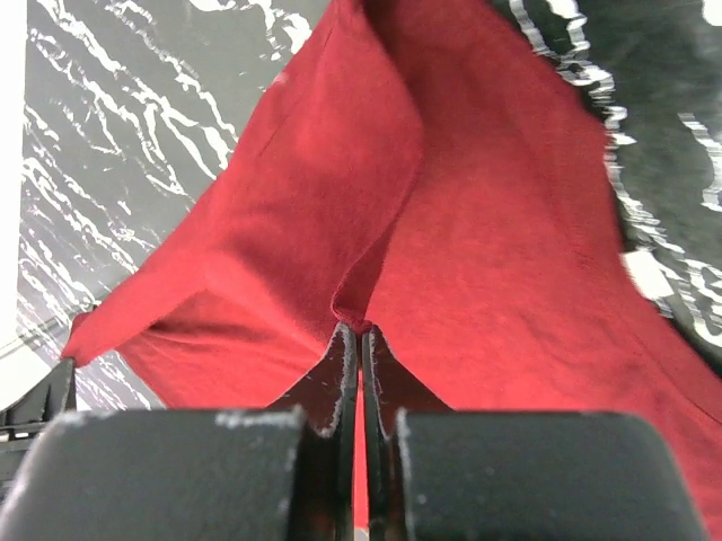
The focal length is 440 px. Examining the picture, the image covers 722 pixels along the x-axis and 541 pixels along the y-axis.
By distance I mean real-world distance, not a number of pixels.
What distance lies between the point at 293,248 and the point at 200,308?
0.238 meters

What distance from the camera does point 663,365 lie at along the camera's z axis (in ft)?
0.782

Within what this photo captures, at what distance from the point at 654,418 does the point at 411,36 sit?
9.91 inches

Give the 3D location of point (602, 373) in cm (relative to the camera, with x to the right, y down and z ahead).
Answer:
(14.0, 5.8, 25.9)

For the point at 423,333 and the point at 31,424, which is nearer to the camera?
the point at 423,333

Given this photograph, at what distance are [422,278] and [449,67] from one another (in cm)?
12.6

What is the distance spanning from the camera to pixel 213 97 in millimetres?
293

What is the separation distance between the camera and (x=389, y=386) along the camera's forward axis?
0.092 m

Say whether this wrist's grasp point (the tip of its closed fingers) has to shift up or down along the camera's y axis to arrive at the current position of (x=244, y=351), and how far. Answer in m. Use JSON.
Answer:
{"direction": "down", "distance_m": 0.055}

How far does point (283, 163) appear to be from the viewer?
0.238 m

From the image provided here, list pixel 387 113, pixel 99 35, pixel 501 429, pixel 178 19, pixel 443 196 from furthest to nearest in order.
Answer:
1. pixel 99 35
2. pixel 178 19
3. pixel 443 196
4. pixel 387 113
5. pixel 501 429

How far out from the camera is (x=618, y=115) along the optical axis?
0.190 metres

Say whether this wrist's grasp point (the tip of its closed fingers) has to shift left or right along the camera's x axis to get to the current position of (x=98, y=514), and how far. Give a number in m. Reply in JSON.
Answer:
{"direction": "left", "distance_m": 0.016}

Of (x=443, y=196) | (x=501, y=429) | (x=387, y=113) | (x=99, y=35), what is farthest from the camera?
(x=99, y=35)

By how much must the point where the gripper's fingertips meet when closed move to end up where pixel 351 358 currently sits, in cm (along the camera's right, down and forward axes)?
(-0.2, 0.1, -4.0)

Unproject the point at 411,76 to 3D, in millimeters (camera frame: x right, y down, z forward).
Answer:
(23, -99, 219)

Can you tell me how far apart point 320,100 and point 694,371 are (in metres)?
0.240

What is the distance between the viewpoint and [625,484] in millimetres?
31

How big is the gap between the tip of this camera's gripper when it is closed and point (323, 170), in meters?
0.106

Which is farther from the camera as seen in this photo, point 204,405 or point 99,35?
point 204,405

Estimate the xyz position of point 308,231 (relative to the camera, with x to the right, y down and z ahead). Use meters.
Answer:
(-0.030, -0.023, 0.231)

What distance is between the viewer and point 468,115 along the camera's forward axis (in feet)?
0.708

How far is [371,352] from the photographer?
0.372ft

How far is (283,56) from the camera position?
0.829 ft

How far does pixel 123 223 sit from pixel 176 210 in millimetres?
92

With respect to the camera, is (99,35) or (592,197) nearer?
(592,197)
